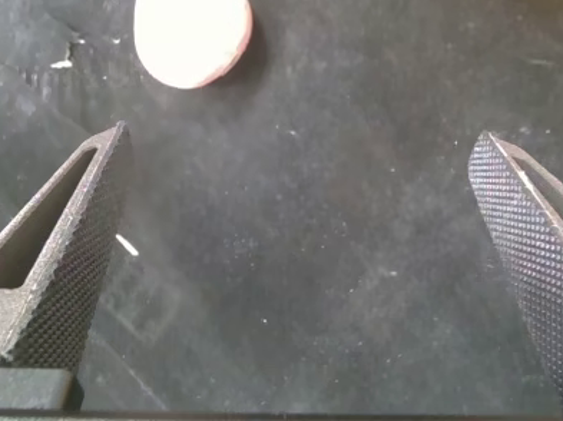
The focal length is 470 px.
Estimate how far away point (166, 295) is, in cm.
29.8
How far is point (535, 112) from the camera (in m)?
0.23
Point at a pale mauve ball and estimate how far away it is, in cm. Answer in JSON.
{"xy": [194, 17], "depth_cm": 25.4}
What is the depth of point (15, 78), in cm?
34.7
